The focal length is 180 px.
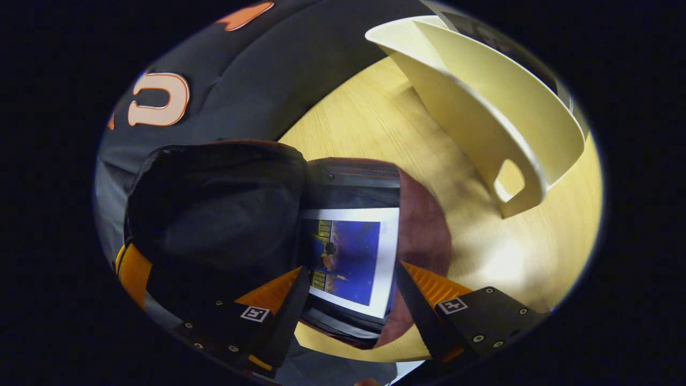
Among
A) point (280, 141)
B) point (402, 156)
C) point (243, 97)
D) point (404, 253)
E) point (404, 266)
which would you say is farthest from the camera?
point (280, 141)

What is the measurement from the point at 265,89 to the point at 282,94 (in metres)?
0.060

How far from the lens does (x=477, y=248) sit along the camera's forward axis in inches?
6.54

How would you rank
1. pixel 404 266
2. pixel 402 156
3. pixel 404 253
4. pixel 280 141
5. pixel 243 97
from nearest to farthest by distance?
1. pixel 404 266
2. pixel 404 253
3. pixel 402 156
4. pixel 243 97
5. pixel 280 141

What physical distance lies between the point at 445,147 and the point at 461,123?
0.326 ft

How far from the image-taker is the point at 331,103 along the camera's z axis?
44.3 cm

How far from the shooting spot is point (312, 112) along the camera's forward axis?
49.8 cm

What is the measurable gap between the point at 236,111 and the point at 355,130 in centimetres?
37.0

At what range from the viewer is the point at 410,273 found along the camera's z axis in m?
0.117

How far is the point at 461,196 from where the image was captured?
0.643 ft

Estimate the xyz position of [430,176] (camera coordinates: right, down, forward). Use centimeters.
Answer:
(12.5, -3.5, 23.0)

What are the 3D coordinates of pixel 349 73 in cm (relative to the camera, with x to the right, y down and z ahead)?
(1.4, -43.6, 40.5)

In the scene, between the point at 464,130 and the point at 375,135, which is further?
the point at 375,135

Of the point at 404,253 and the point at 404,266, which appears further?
the point at 404,253

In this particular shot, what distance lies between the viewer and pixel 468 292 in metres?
0.071

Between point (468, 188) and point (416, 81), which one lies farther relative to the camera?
point (468, 188)

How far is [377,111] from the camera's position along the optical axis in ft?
1.059

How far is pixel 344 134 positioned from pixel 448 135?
230 millimetres

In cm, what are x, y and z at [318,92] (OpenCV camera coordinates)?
(-8.5, -38.6, 46.1)

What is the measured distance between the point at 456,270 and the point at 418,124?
26.7cm

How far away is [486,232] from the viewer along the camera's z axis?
0.163m

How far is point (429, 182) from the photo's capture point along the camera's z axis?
0.753ft

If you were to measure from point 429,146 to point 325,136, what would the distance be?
270 millimetres
